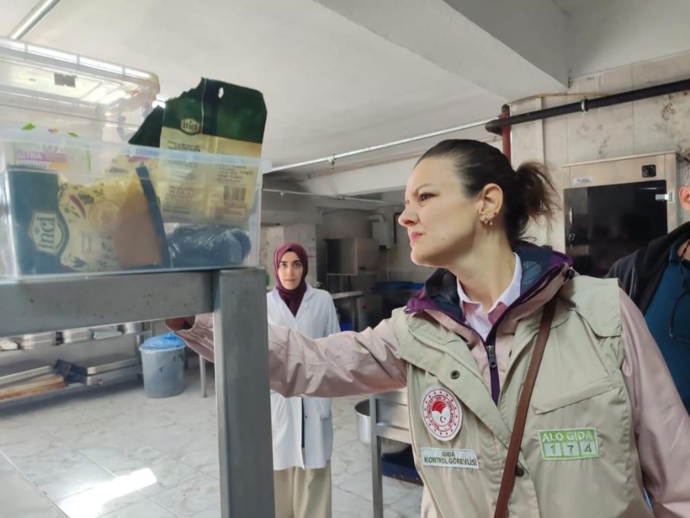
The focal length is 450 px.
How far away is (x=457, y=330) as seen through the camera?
108 centimetres

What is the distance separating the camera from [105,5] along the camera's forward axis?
1.95 m

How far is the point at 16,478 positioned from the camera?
1479mm

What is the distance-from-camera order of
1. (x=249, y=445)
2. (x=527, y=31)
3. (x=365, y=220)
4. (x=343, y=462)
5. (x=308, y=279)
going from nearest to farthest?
(x=249, y=445), (x=527, y=31), (x=343, y=462), (x=308, y=279), (x=365, y=220)

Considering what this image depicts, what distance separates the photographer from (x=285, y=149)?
4.73 m

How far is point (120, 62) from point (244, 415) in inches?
106

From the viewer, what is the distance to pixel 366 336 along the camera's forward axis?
3.90ft

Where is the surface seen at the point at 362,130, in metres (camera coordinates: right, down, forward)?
(0.16, -1.18, 4.17)

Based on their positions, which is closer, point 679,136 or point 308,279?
point 679,136

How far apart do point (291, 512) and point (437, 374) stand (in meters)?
1.83

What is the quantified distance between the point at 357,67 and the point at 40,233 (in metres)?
2.62

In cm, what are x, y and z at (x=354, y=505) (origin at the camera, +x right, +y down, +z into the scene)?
(6, 156, 286)

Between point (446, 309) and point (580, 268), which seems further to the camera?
point (580, 268)

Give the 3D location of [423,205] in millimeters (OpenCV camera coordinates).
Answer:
(195, -134, 1122)

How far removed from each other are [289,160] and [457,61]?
3.37m

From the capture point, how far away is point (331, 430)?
8.04ft

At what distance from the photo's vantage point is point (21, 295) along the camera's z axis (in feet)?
1.31

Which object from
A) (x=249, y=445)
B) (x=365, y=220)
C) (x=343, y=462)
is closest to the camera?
(x=249, y=445)

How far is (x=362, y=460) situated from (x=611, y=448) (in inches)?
112

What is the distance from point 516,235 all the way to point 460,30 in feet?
3.30

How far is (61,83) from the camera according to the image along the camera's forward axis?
0.86m

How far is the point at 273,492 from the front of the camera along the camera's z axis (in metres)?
0.53

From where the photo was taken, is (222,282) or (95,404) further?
(95,404)
